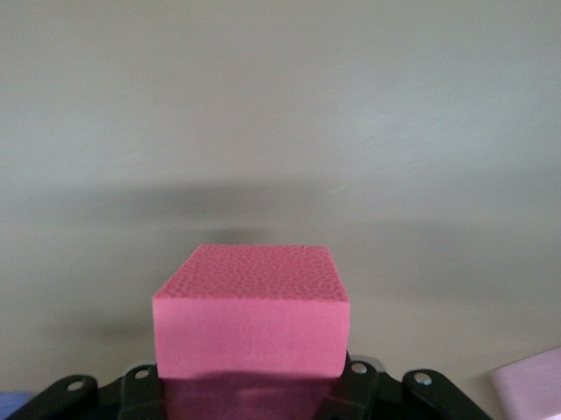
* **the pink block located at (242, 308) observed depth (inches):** 4.0
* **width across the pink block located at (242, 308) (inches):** 2.3
